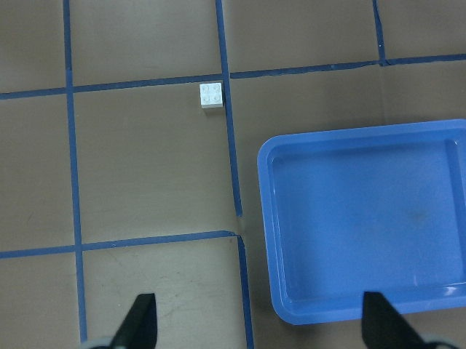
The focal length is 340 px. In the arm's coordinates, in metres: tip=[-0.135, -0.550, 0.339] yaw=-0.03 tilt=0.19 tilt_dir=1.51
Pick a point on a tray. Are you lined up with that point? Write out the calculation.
Tray: at (364, 219)
Going straight down, the gripper lands at: (242, 232)
Gap right in the image ≈ 0.185 m
Gap up in the image ≈ 0.019 m
Image right, in the arm's axes = (cos(yaw), sin(yaw)) = (cos(-0.03), sin(-0.03)) = (1.000, -0.030)
Image up, in the arm's axes = (-sin(yaw), cos(yaw)) = (0.030, 1.000)
Move = gap right × image right + gap up × image up = 0.185 × (1.000, -0.030) + 0.019 × (0.030, 1.000) = (0.186, 0.013) m
Target = tip + move = (-0.135, -0.550) + (0.186, 0.013) = (0.051, -0.537) m
Length of the move = √(0.186² + 0.013²) = 0.186 m
Lined up (within 0.02 m)? 0.186 ≥ 0.02, so no
